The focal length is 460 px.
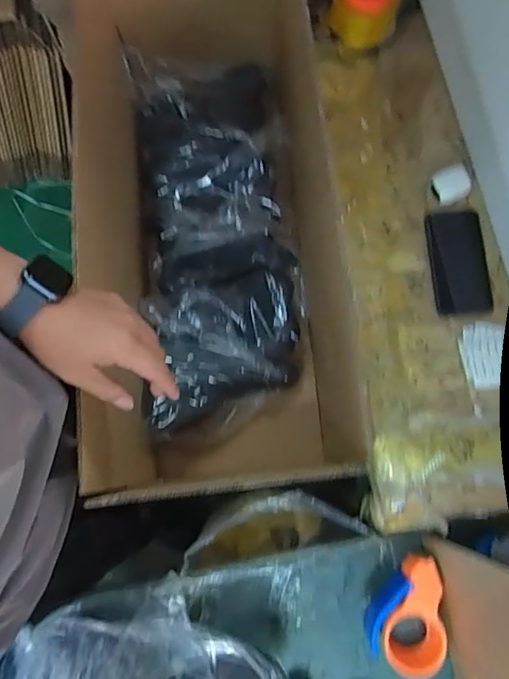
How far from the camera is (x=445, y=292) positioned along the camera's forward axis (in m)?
0.684

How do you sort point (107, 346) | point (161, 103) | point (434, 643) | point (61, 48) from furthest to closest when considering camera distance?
point (61, 48) > point (161, 103) > point (434, 643) > point (107, 346)

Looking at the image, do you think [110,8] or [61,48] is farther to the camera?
[61,48]

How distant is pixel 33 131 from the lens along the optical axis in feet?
4.372

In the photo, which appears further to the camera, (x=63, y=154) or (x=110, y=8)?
(x=63, y=154)

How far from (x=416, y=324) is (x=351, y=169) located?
0.269 metres

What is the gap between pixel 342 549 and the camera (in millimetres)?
671

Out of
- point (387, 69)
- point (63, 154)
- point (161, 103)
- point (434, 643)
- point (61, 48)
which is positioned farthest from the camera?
point (63, 154)

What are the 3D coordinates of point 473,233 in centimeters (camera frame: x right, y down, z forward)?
(33.4, -16.2, 69.9)

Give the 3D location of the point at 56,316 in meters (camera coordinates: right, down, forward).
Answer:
(-0.172, -0.020, 0.398)

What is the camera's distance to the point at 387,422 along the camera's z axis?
2.055ft

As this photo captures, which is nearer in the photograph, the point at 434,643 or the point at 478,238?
the point at 434,643

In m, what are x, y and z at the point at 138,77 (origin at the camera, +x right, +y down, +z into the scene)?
(-0.219, -0.496, 0.867)

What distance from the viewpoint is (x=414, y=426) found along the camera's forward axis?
2.039ft

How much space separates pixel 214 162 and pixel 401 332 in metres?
0.449

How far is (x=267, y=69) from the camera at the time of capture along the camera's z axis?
36.57 inches

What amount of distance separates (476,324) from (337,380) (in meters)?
0.216

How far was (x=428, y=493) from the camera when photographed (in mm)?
606

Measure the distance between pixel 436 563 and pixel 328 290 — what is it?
1.344 feet

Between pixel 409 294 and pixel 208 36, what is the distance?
67.1cm

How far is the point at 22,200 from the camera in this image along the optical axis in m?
1.578

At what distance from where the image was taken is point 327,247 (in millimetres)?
714

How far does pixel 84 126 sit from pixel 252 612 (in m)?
1.254
